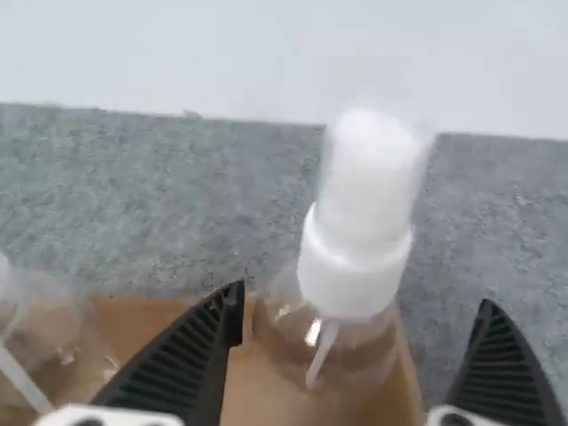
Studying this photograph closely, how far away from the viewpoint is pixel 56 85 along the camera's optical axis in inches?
15.73

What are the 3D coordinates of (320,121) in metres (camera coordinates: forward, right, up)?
(0.432, 0.039, 0.098)

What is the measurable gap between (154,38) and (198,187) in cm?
13.7

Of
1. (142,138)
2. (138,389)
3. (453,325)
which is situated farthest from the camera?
(142,138)

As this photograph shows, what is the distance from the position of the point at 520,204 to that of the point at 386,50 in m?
0.180

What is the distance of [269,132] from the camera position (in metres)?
0.407

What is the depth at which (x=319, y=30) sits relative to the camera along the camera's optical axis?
0.351 meters

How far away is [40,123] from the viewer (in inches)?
15.29

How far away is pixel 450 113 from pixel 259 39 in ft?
0.684

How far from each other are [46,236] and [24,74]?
183 mm

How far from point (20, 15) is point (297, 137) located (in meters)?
0.262

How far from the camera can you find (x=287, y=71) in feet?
1.257

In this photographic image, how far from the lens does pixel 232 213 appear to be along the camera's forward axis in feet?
1.115

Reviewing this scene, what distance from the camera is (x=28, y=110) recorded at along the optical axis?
0.397 meters

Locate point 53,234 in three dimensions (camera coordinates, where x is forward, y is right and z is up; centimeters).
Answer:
(31.3, -17.6, -1.7)

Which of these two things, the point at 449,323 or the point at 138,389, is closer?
the point at 138,389

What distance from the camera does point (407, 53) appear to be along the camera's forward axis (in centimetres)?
36.6

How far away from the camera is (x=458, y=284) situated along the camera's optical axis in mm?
293

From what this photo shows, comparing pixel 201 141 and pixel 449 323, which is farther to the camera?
pixel 201 141

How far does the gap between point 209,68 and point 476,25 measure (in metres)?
0.239

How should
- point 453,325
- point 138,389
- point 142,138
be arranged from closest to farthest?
point 138,389
point 453,325
point 142,138

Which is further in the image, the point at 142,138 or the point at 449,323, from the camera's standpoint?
the point at 142,138

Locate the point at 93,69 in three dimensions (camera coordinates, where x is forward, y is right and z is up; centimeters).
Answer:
(38.4, -18.0, 13.5)
